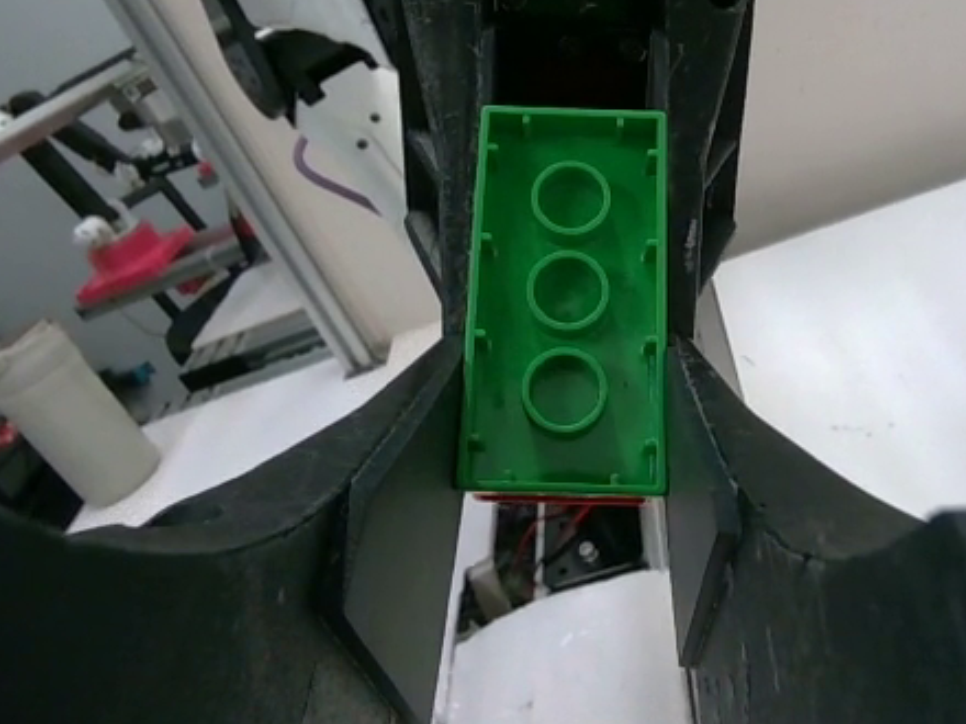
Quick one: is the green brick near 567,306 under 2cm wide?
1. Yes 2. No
2.
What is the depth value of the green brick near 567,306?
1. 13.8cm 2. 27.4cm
1.
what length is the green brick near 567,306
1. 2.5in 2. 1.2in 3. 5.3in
1.
